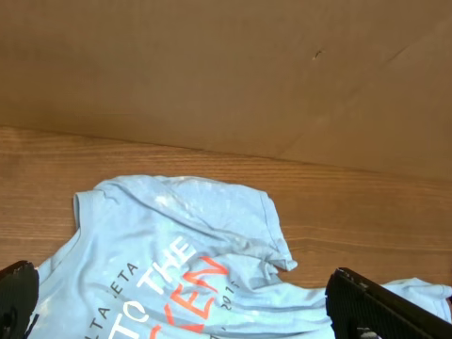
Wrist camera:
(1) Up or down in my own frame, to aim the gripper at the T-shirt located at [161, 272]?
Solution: down
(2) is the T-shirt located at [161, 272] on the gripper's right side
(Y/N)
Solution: N
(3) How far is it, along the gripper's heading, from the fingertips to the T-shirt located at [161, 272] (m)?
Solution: ~0.235 meters
